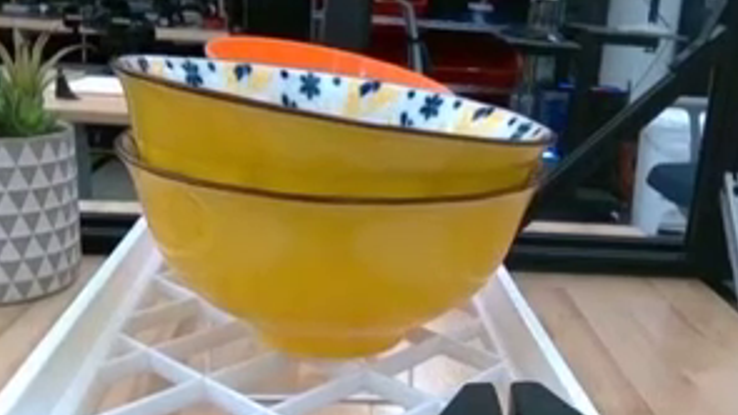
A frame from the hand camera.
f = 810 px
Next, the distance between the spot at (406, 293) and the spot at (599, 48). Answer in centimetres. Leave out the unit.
433.6
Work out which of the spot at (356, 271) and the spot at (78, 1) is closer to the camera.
spot at (356, 271)
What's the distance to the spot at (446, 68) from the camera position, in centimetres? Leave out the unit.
484.7
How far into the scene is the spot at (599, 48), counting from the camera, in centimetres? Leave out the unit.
427.5
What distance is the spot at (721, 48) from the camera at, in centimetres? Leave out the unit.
72.9
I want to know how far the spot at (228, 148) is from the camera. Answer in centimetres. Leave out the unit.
18.5
